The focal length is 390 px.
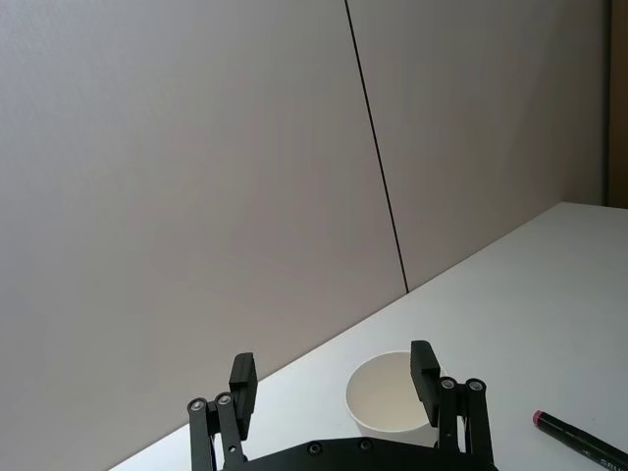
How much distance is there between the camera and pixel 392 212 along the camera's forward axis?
58.6 centimetres

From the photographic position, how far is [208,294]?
47.2cm

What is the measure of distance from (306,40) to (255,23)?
6.6cm

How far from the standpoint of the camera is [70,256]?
0.393 m

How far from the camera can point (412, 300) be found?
59.2 cm

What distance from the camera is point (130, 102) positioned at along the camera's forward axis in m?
0.393

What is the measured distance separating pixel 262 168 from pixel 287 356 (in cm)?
26.4

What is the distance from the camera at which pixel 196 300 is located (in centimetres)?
46.7

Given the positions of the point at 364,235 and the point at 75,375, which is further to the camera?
the point at 364,235

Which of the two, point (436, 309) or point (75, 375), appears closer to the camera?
point (75, 375)

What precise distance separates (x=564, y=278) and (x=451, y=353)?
23.5 centimetres

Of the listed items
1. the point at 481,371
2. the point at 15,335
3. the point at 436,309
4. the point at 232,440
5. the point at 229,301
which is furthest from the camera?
the point at 436,309

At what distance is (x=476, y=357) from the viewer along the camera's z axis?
45.4 centimetres

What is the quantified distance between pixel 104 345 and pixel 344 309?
0.317 m

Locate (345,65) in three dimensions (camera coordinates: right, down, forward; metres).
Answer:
(0.039, -0.213, 0.501)

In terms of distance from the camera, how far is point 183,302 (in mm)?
459

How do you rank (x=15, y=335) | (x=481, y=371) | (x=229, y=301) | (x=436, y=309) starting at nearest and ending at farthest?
(x=15, y=335)
(x=481, y=371)
(x=229, y=301)
(x=436, y=309)

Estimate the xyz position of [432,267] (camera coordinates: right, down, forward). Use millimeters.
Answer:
(196, 64, 649)

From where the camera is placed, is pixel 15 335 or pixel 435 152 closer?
pixel 15 335

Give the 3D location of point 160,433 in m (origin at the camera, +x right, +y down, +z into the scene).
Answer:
(-0.192, 0.252, 0.475)

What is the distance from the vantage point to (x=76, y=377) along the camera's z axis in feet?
1.367

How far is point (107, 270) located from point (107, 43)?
0.229m

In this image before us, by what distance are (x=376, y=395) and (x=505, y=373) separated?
18.5cm
